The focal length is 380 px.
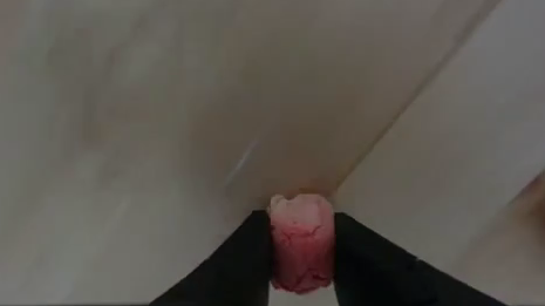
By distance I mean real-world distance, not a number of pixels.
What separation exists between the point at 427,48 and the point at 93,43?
8.4 centimetres

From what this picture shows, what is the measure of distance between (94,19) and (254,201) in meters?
0.063

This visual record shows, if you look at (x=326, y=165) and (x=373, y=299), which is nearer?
(x=373, y=299)

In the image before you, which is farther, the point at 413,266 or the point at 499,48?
the point at 499,48

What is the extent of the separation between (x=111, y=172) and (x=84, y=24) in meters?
0.039

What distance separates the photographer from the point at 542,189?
0.382 ft

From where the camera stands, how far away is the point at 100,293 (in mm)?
117

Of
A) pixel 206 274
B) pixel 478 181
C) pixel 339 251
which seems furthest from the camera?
pixel 478 181

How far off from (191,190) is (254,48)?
0.043 meters

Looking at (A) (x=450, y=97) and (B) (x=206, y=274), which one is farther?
(A) (x=450, y=97)

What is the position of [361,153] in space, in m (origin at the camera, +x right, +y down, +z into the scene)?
(0.025, 0.000, 0.108)

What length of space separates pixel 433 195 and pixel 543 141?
35 millimetres

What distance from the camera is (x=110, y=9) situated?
0.091 metres

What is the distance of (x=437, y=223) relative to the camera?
118 mm

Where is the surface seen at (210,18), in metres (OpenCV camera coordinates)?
(-0.015, -0.033, 0.093)

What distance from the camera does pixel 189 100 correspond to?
0.326ft

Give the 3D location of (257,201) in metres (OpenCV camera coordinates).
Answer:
(-0.005, 0.014, 0.111)

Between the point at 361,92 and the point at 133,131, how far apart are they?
6.2cm

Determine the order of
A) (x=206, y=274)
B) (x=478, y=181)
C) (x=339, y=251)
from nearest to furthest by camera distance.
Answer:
(x=206, y=274)
(x=339, y=251)
(x=478, y=181)

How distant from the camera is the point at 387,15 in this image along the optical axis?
0.096 m

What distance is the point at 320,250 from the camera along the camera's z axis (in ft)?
0.304

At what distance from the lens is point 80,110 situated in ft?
0.322

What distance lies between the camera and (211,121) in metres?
0.102
